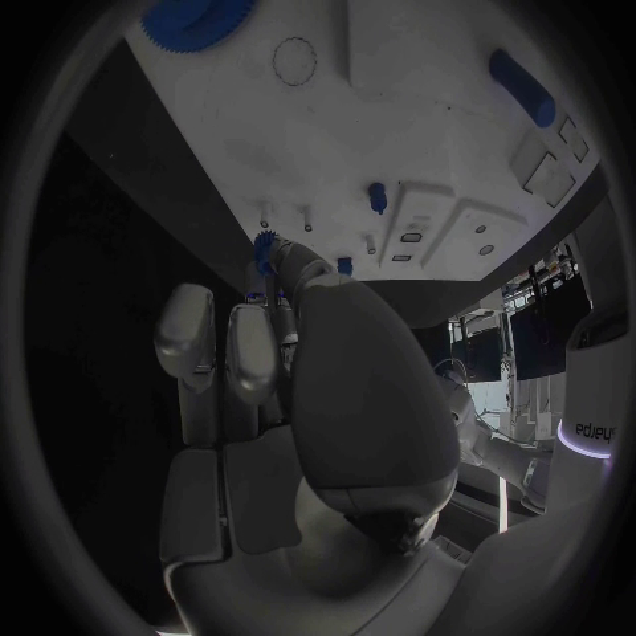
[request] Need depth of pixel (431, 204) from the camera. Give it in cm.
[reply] 12.9 centimeters.
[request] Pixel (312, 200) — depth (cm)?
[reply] 14.9 centimeters.
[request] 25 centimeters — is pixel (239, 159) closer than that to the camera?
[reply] Yep.
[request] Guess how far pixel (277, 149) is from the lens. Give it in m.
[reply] 0.104 meters.
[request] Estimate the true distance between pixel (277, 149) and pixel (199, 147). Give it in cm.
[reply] 6.0 centimeters.
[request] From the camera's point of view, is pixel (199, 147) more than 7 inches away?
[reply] Nope.
